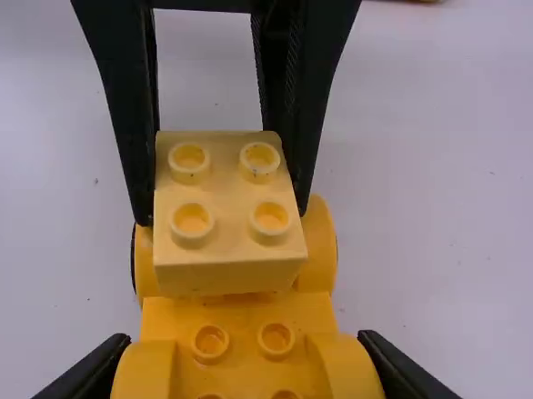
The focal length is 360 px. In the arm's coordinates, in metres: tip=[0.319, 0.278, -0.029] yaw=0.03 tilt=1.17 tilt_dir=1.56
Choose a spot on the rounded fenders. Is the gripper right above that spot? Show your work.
Rounded fenders: pixel (142, 392)
Spot straight below the gripper: (248, 353)
Gap right in the image ≈ -0.022 m
Gap up in the image ≈ -0.015 m
Image right, in the arm's axes = (cos(yaw), sin(yaw)) = (cos(0.03), sin(0.03)) = (1.000, 0.030)
Image up, in the arm's axes = (-sin(yaw), cos(yaw)) = (-0.030, 1.000)
Move = gap right × image right + gap up × image up = -0.022 × (1.000, 0.030) + (-0.015) × (-0.030, 1.000) = (-0.022, -0.016) m
Target = tip + move = (0.319, 0.278) + (-0.022, -0.016) = (0.297, 0.262) m
Distance to move = √((-0.022)² + (-0.016)²) = 0.027 m
Lined up (within 0.02 m)? 0.027 ≥ 0.02, so no
